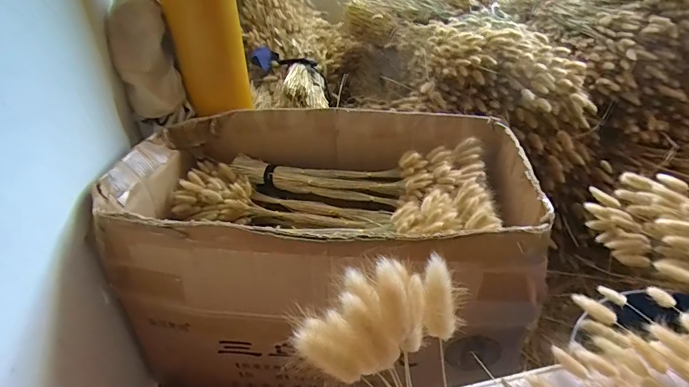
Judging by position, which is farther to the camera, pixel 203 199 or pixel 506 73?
pixel 506 73

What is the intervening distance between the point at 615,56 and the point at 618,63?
20 mm

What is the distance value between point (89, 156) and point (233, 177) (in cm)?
34.4

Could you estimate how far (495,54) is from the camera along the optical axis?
1095 millimetres

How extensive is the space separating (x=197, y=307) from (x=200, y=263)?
11.0 centimetres

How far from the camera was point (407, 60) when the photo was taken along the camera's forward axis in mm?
1280

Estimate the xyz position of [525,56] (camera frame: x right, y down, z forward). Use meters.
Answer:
(0.464, -0.351, 1.045)

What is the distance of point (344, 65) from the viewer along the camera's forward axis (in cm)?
165.2

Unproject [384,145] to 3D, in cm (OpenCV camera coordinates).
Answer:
(10.0, -11.9, 101.4)

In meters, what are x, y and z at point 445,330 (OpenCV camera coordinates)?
(0.063, 0.086, 0.256)

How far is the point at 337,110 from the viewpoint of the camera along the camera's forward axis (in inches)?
38.00

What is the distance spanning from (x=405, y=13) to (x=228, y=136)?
84.0 centimetres

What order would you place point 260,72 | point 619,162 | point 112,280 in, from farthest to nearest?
1. point 260,72
2. point 619,162
3. point 112,280

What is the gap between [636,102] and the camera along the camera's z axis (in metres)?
1.119

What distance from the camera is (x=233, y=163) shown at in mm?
1023

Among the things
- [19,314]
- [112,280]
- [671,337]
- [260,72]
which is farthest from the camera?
[260,72]

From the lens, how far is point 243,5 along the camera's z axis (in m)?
1.466

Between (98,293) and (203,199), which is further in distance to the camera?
(203,199)

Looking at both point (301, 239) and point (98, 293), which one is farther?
point (98, 293)

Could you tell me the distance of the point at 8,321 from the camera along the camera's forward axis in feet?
1.600

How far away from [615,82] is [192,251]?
1.141 meters

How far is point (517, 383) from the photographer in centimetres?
47.1

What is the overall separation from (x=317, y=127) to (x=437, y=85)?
0.407m
